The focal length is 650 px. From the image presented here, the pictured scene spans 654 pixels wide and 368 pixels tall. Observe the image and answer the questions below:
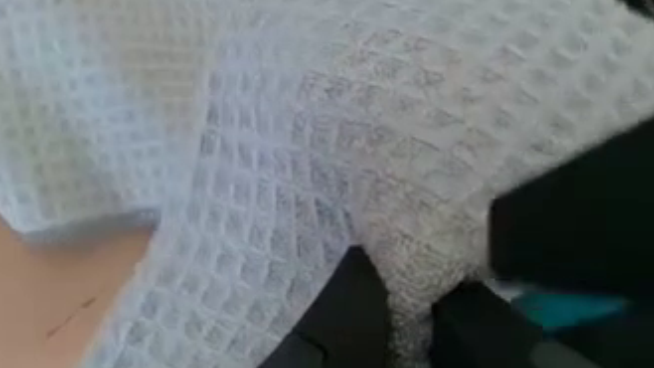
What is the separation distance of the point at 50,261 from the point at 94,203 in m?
0.027

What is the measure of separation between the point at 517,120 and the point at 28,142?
0.200 m

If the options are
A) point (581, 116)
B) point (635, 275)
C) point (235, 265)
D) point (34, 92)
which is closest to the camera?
point (635, 275)

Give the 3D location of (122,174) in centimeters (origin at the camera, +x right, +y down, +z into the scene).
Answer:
(-8.1, -0.4, 25.4)

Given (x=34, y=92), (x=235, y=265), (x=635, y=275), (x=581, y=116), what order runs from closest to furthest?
(x=635, y=275) → (x=581, y=116) → (x=235, y=265) → (x=34, y=92)

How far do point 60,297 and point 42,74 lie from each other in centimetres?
8.5

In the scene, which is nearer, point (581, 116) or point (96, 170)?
point (581, 116)

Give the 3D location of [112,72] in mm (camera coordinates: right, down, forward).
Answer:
(-84, -44, 253)

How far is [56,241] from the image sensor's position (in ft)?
0.817

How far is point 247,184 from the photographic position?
4.73 inches

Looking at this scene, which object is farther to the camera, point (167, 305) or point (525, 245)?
point (167, 305)

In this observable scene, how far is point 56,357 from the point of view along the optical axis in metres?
0.246

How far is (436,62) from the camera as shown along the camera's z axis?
0.332ft

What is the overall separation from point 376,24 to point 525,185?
0.037 m

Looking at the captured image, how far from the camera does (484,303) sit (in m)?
0.085

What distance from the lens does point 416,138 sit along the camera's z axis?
0.322 feet

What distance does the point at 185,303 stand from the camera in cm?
13.3

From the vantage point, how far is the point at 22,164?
23.9cm

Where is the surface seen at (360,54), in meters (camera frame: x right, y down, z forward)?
(0.005, -0.021, 0.105)

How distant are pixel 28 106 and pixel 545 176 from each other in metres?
0.209

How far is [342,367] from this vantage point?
6.8 centimetres

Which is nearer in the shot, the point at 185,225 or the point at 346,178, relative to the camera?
the point at 346,178
